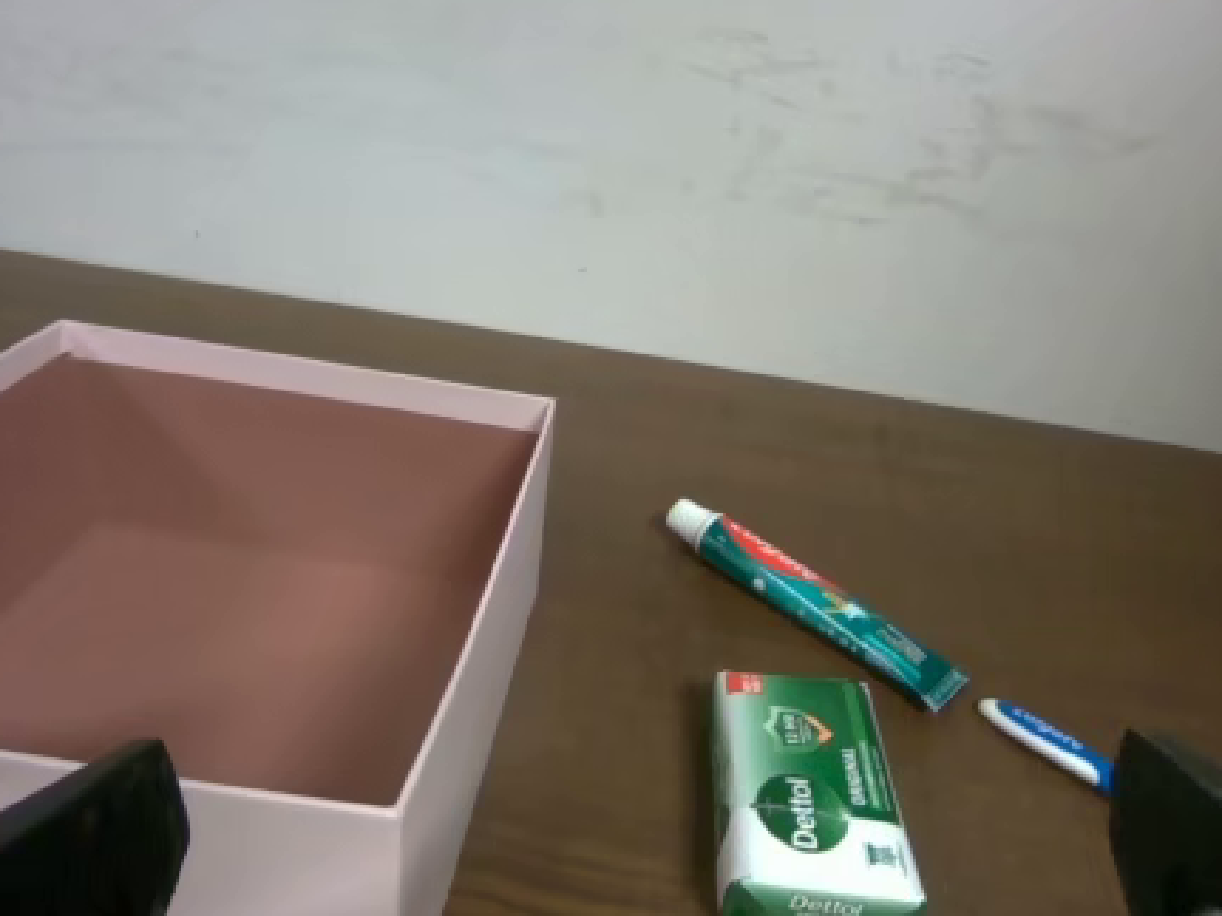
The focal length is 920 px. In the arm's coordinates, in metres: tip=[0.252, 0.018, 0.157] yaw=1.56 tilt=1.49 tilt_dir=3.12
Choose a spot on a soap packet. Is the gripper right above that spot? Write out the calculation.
Soap packet: pixel (806, 803)
Going straight down, the gripper lands: below the image
Offset right in the image ~ 0.074 m
Offset up in the image ~ 0.125 m
Image right, in the arm's axes = (cos(yaw), sin(yaw)) = (cos(1.56), sin(1.56)) = (0.011, 1.000)
Image up, in the arm's axes = (-sin(yaw), cos(yaw)) = (-1.000, 0.011)
Move = offset right * image right + offset up * image up = 0.074 * (0.011, 1.000) + 0.125 * (-1.000, 0.011) = (-0.124, 0.075) m
Goal = tip + move = (0.252, 0.018) + (-0.124, 0.075) = (0.128, 0.093) m
Length of the move = sqrt((-0.124)**2 + 0.075**2) = 0.145 m
Lined up (within 0.02 m)? 0.145 >= 0.02, so no
